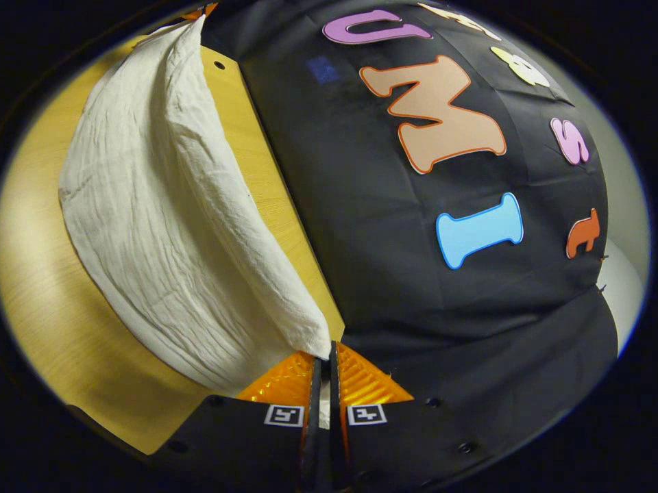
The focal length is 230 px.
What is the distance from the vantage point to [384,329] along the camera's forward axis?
67.4 centimetres

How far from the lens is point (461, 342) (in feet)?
2.108

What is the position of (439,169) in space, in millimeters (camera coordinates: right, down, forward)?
(295, -236, 503)

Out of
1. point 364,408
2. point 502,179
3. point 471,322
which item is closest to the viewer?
point 364,408

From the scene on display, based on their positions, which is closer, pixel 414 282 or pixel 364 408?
pixel 364 408

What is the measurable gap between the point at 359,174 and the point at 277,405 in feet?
1.928

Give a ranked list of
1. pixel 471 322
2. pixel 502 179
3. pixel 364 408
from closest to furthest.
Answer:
pixel 364 408
pixel 502 179
pixel 471 322

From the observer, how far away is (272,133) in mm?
588

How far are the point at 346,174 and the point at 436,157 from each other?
25.7cm

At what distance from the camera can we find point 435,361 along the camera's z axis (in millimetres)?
646

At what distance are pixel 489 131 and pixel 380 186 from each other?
0.392 meters

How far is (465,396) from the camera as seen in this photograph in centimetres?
46.7

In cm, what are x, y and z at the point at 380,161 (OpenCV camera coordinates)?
(14.0, -26.2, 54.7)

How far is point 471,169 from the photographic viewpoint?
475mm

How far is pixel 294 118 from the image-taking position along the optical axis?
0.564 metres

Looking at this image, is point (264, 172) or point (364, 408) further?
point (264, 172)

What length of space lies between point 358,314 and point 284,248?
14.23 inches

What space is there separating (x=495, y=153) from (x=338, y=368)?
677 millimetres

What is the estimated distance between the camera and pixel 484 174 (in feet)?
1.530

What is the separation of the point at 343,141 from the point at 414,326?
68.2 centimetres

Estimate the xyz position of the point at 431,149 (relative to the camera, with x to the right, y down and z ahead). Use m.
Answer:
(0.273, -0.293, 0.485)

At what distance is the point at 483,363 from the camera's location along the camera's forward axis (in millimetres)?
534
